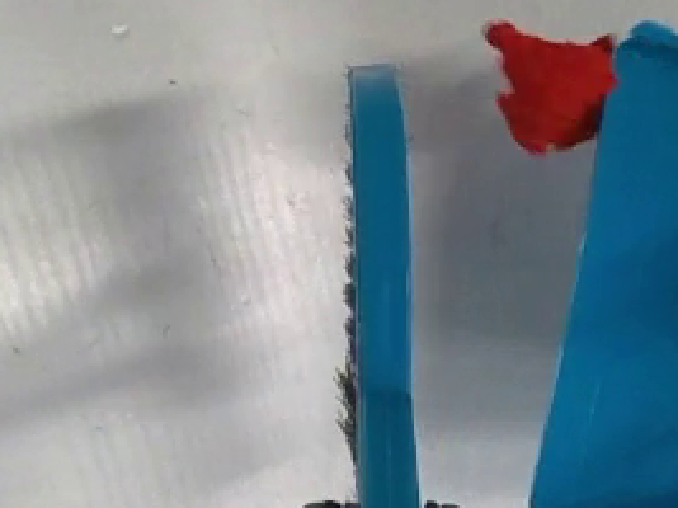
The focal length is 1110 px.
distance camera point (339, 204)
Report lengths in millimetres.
311 mm

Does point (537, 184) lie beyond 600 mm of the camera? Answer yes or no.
no

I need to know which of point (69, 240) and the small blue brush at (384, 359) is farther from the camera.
point (69, 240)

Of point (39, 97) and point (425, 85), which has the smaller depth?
point (39, 97)

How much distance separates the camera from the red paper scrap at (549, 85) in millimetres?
254 mm

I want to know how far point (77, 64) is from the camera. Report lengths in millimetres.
281 mm

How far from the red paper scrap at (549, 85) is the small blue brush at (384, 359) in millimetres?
138 mm

